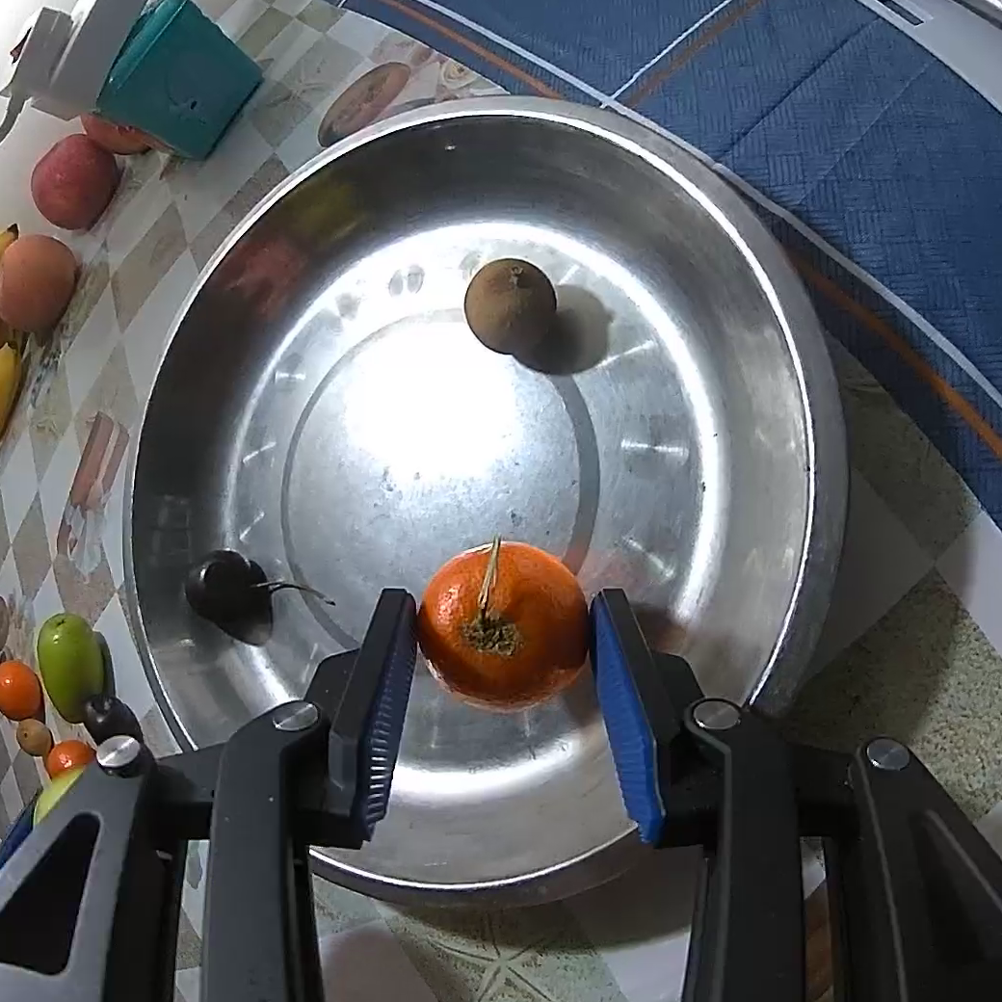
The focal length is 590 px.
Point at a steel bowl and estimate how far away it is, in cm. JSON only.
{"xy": [816, 409], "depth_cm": 10.4}
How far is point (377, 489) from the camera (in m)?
0.186
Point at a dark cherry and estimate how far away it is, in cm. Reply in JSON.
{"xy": [225, 585], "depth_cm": 18.9}
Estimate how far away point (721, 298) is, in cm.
13.1
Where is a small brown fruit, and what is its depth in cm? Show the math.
Position in the image: (508, 305)
Opposite edges: (477, 272), (543, 338)
Size in the image = sqrt((543 - 477)**2 + (338 - 272)**2) = 93 px
Physical size ~ 2.6 cm
Distance from the camera = focal length * physical size / size in the image = 590 * 2.6 / 93 = 16.5 cm
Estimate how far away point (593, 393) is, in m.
0.160
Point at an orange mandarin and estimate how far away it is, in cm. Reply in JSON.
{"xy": [503, 623], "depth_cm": 11.3}
